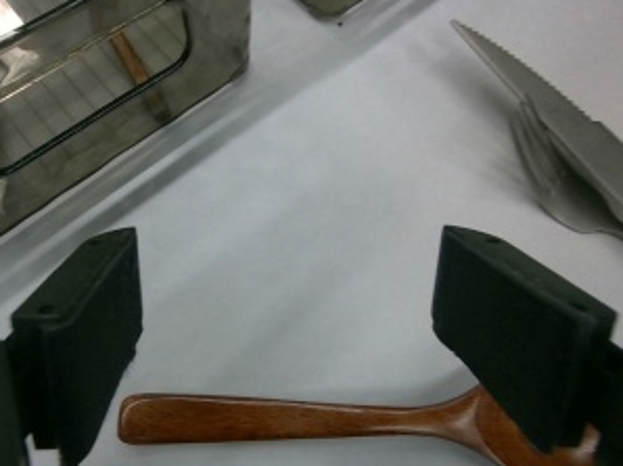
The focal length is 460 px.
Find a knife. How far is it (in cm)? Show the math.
Position in the image: (596, 153)
Edges: (570, 162), (607, 127)
Size in pixels = sqrt((607 - 570)^2 + (162 - 127)^2) = 51 px
Actual size ≈ 2.1 cm
Depth = focal length * actual size / size in pixels = 460 * 2.1 / 51 = 18.9 cm
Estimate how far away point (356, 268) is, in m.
0.177
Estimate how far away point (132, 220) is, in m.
0.184
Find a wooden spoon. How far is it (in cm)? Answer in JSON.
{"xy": [162, 416], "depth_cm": 15.3}
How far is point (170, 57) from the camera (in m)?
0.208
